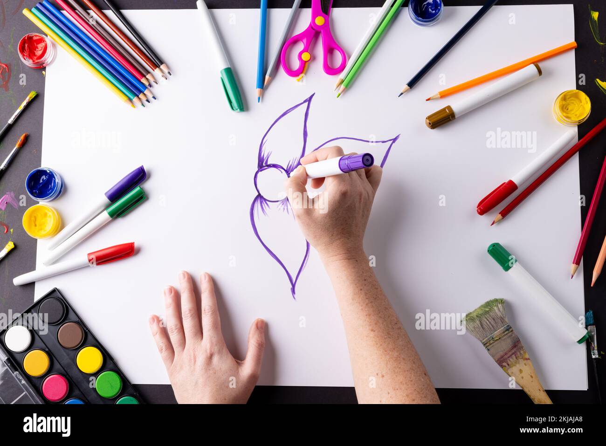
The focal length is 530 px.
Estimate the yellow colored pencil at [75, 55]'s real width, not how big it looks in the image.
Edge to edge, the yellow colored pencil at [75, 55] spans 0.2 in.

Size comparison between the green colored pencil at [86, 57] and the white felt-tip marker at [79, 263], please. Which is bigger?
When the green colored pencil at [86, 57] is compared to the white felt-tip marker at [79, 263], the one with the greater longest dimension is the green colored pencil.

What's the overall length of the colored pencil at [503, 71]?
The true length of the colored pencil at [503, 71], not its pixel size, is 7.0 in.

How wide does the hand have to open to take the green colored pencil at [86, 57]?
The real-world width of the green colored pencil at [86, 57] is close to 0.2 in.

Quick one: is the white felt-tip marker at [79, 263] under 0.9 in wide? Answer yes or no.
yes

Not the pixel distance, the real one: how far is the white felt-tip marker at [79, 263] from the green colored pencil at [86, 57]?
The 3D distance between the white felt-tip marker at [79, 263] and the green colored pencil at [86, 57] comes to 8.9 in.

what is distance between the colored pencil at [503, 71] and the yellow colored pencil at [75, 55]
A string stretched from the colored pencil at [503, 71] to the yellow colored pencil at [75, 55] would measure 18.6 in.

